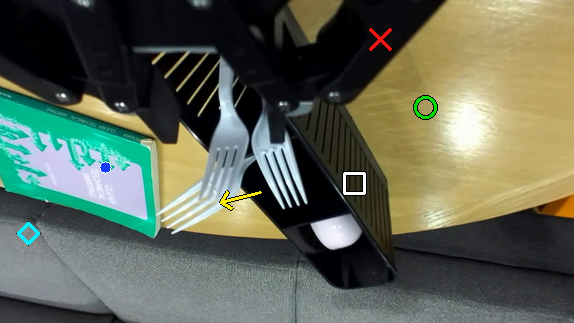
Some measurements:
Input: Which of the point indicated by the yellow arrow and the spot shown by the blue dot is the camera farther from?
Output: the spot shown by the blue dot
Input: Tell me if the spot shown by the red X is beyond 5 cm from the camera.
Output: yes
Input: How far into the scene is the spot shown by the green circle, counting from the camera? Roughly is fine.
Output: 29 cm
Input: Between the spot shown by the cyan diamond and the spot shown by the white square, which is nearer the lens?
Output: the spot shown by the white square
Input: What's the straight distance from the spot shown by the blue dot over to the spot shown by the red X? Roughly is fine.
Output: 43 cm
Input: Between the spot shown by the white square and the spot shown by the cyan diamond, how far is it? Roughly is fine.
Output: 104 cm
